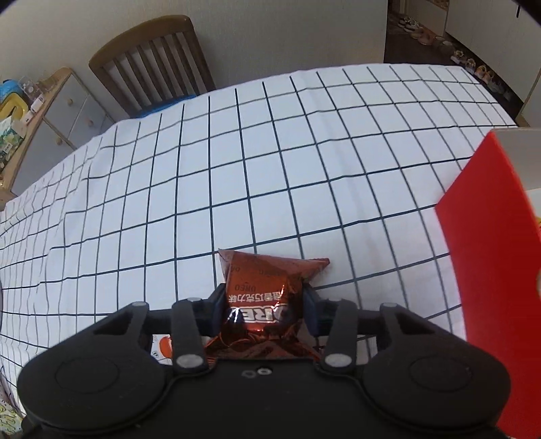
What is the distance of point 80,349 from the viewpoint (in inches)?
2.00

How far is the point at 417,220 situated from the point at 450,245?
3.9cm

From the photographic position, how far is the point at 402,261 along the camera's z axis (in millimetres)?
187

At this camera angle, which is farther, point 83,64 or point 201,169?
point 83,64

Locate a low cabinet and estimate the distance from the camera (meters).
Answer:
(64, 115), 0.589 meters

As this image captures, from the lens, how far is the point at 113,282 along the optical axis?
0.758 ft

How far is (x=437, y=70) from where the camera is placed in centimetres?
26.4

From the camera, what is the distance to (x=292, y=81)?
0.29 metres

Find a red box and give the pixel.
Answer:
[487,236]

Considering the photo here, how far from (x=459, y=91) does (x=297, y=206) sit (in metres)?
0.31

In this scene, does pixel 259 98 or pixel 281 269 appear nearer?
pixel 281 269

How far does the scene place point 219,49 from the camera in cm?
76.4

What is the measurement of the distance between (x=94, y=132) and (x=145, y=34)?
0.42m

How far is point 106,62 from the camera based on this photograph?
0.63 m

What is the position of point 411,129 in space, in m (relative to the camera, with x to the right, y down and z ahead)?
(0.163, -0.114, 0.232)

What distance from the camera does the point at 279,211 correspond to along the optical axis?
0.23 m

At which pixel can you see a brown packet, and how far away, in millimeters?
(271, 287), 124 millimeters

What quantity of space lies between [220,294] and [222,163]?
0.17 m

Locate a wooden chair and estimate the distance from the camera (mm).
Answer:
[152, 64], 723 mm

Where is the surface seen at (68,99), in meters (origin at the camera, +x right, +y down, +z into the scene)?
(-0.708, -0.471, 0.599)

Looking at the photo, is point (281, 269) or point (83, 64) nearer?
point (281, 269)
